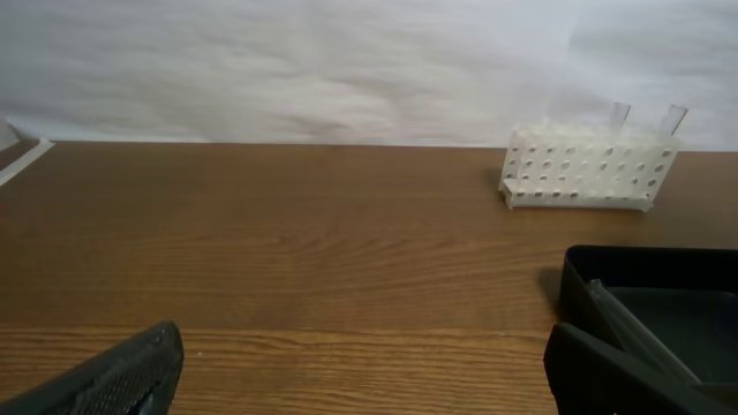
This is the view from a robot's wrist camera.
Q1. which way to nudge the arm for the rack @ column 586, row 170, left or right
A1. To grasp the rack @ column 586, row 170, the jaws have to slide right.

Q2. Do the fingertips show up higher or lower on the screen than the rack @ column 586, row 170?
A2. The fingertips are lower in the photo.

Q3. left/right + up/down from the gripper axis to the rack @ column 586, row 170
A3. To center the rack @ column 586, row 170 on the tool axis, the gripper moves 24.6 centimetres to the right and 8.3 centimetres down.

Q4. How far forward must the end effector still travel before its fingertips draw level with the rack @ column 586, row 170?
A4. Along the tool axis, the rack @ column 586, row 170 sits beyond the tool tip by 36.3 centimetres.

